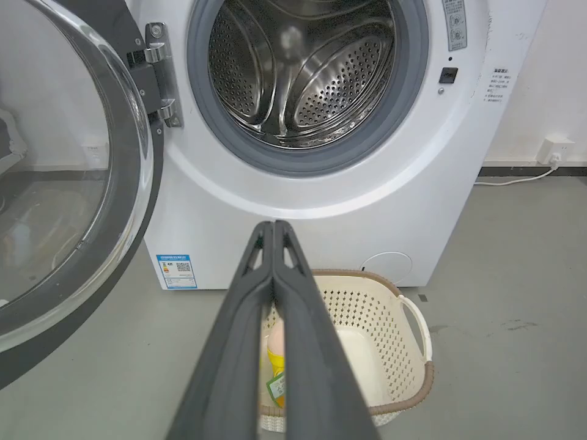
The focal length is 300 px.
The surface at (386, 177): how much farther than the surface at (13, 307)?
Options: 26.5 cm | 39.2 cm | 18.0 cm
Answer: 26.5 cm
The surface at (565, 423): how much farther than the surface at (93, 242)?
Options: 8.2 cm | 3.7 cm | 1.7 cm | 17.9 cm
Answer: 17.9 cm
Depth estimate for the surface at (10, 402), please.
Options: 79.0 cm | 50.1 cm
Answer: 50.1 cm
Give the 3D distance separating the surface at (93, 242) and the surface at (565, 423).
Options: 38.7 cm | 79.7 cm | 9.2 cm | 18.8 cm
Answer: 79.7 cm
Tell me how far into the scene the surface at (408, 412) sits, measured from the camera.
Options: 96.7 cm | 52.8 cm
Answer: 52.8 cm
